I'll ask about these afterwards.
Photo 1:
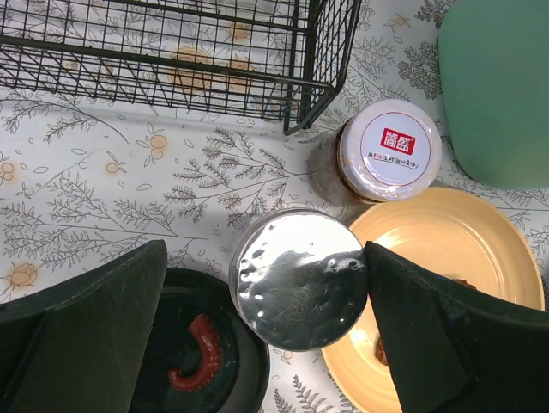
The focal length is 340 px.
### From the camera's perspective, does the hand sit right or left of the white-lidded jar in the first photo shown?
left

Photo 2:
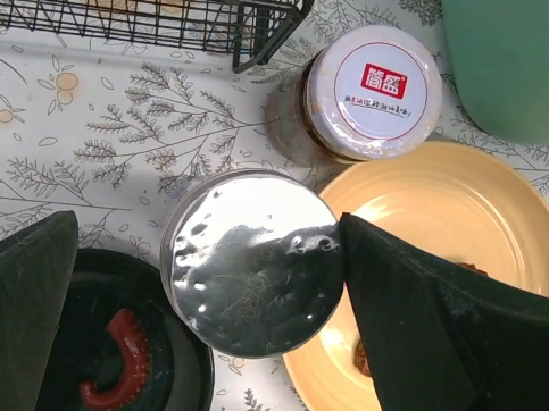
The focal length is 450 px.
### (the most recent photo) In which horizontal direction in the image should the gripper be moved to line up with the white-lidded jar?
right

